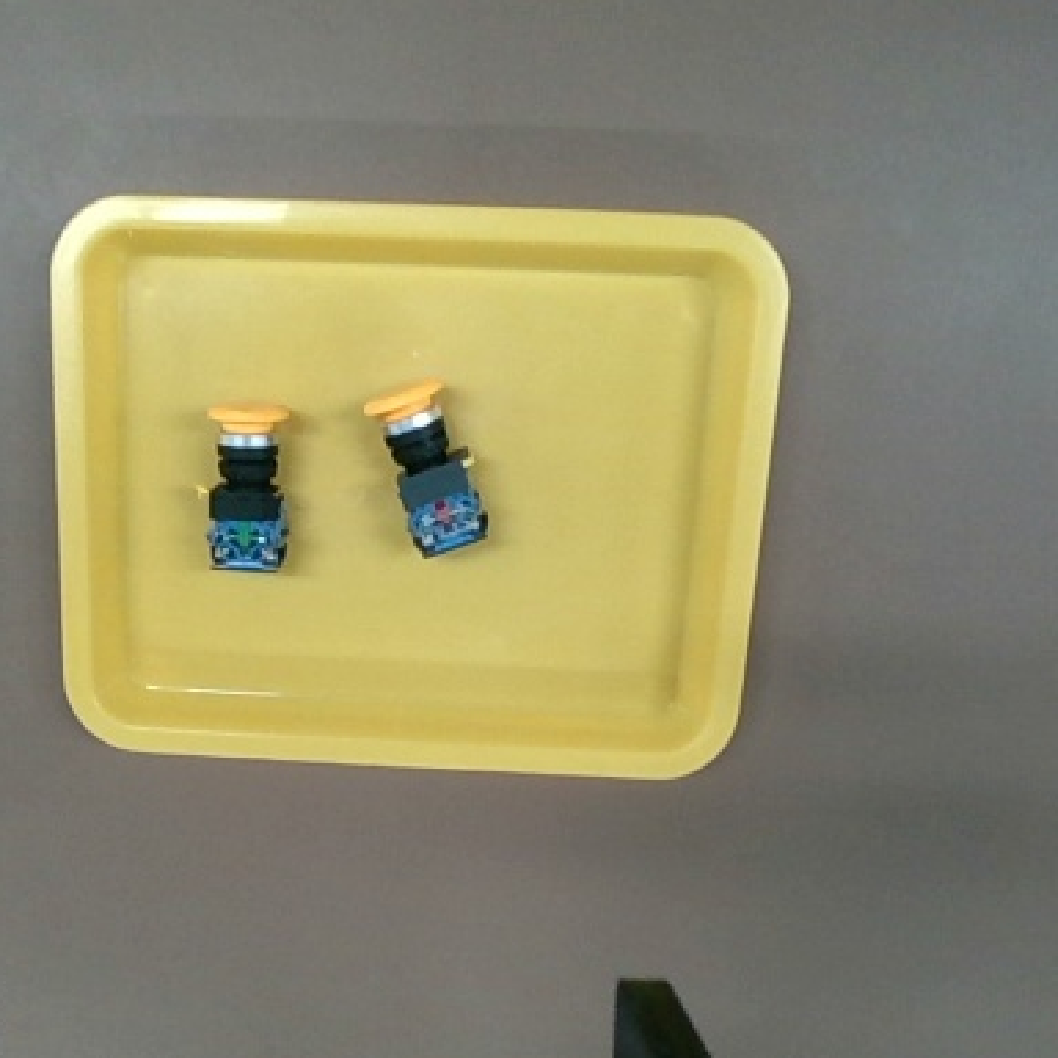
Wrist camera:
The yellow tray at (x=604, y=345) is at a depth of 0.505 m.
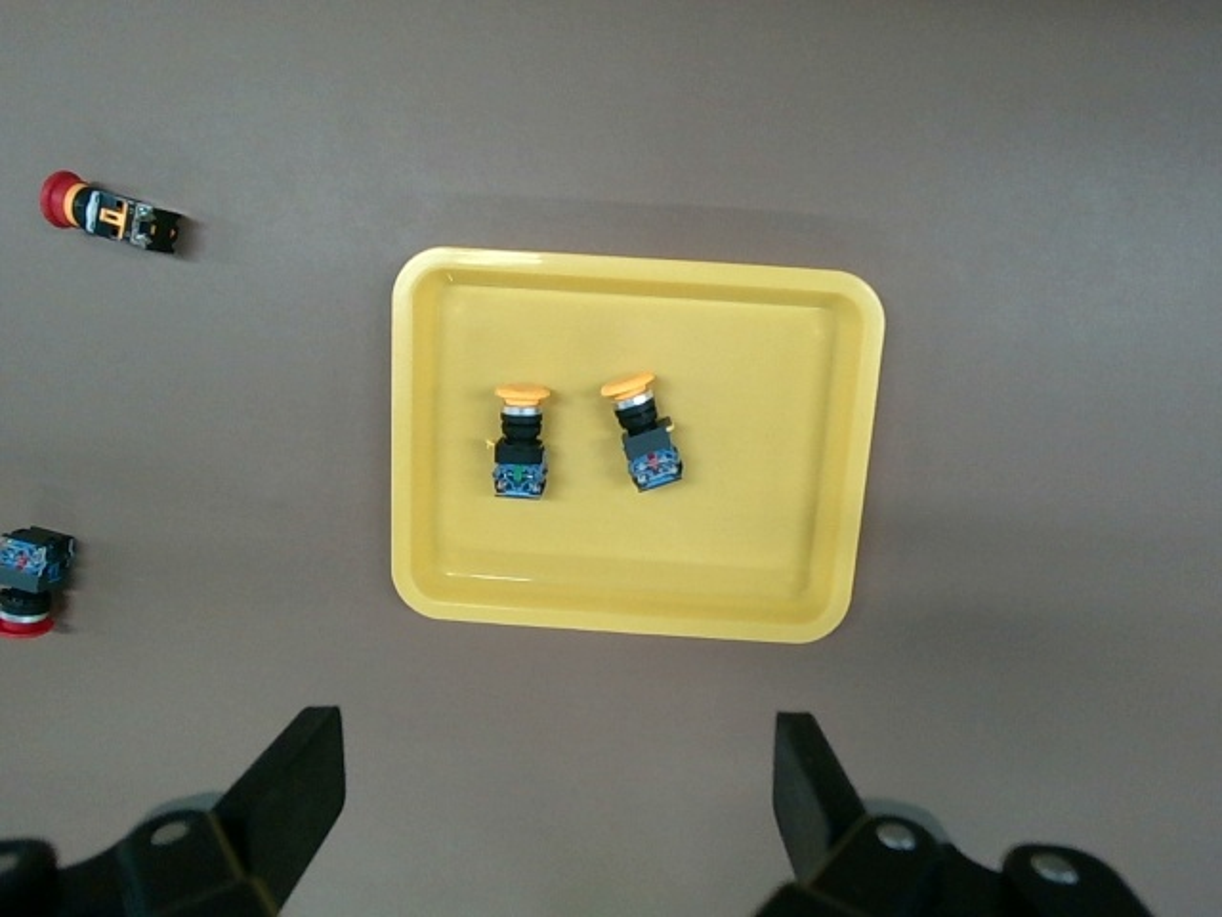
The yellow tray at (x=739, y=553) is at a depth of 0.554 m.
